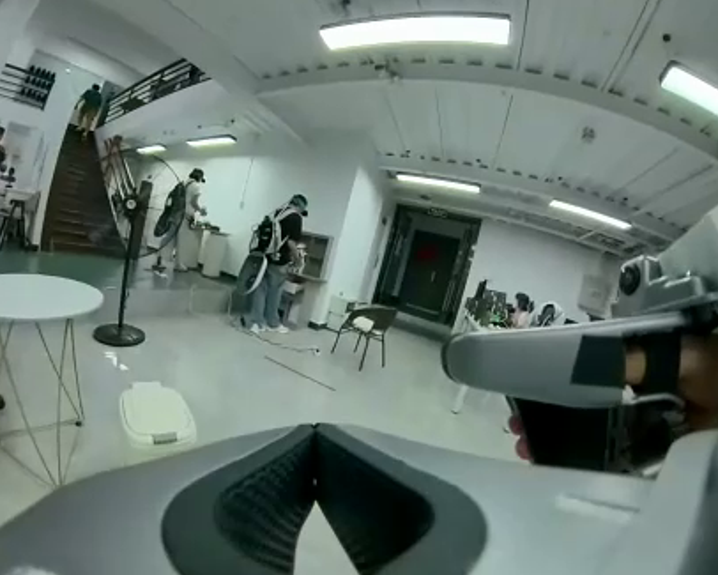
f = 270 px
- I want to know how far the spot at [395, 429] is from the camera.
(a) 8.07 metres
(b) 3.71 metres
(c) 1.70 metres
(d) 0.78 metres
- (c) 1.70 metres
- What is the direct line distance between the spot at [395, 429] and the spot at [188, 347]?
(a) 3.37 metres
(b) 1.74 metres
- (b) 1.74 metres
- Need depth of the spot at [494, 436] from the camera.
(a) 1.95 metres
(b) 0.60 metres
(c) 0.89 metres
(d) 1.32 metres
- (a) 1.95 metres
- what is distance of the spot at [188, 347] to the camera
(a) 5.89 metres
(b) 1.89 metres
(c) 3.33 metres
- (b) 1.89 metres
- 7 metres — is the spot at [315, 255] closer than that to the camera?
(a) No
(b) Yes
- (b) Yes
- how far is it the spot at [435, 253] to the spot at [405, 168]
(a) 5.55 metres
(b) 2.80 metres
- (b) 2.80 metres
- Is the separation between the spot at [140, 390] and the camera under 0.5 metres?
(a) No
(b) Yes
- (a) No
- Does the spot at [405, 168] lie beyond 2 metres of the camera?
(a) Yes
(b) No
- (a) Yes
